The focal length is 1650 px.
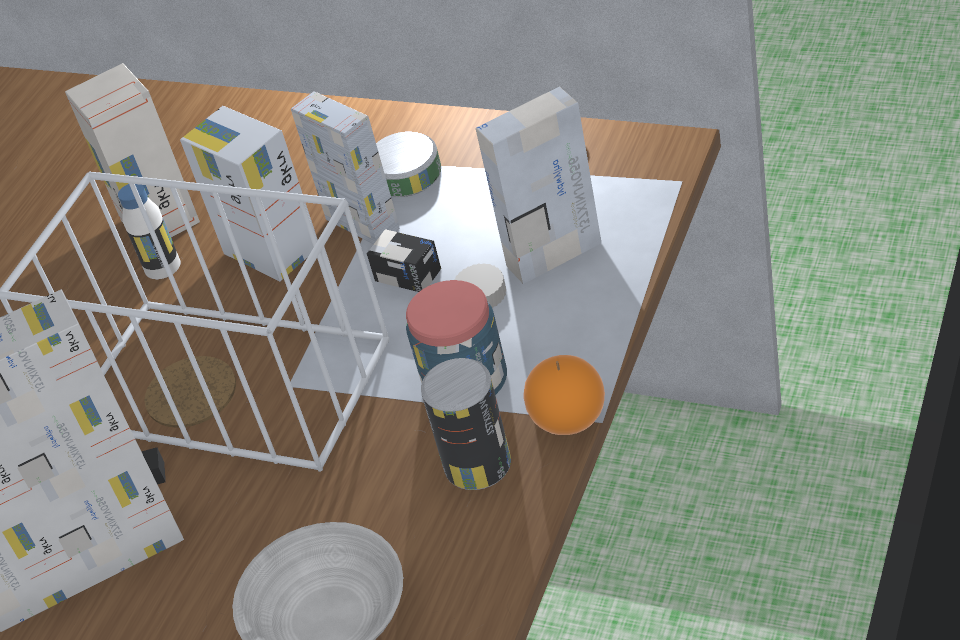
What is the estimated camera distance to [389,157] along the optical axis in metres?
1.920

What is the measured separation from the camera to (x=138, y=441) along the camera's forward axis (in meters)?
1.715

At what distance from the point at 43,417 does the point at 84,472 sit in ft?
0.268

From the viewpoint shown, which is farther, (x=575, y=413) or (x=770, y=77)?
(x=770, y=77)

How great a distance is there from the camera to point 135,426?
5.679 ft

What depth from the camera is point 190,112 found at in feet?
6.946

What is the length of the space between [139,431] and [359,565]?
33.1 centimetres

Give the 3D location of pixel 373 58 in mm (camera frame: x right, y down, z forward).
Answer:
(-141, -345, 2186)

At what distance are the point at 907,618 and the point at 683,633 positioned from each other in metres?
0.976

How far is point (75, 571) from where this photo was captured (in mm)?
1565

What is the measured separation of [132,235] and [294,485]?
0.395 m

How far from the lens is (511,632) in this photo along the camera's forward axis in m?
1.465

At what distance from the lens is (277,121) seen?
207.0cm

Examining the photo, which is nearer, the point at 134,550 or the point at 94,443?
the point at 94,443

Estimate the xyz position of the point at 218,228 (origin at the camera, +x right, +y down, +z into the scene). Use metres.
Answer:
(-0.295, -0.103, 1.869)

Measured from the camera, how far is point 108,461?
4.937 feet

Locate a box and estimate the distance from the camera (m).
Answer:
[540,184], 1.708 m

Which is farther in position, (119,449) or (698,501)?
(698,501)
